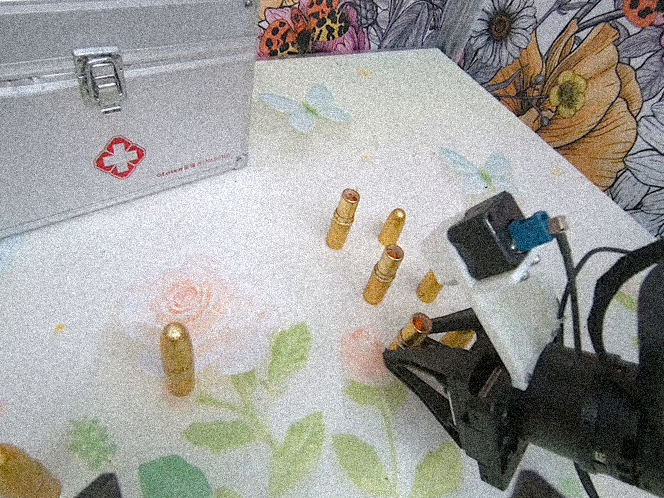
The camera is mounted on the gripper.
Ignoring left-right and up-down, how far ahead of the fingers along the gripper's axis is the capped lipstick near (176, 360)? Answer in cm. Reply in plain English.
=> 12.8 centimeters or so.
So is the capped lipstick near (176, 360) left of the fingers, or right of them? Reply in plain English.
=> The answer is left.
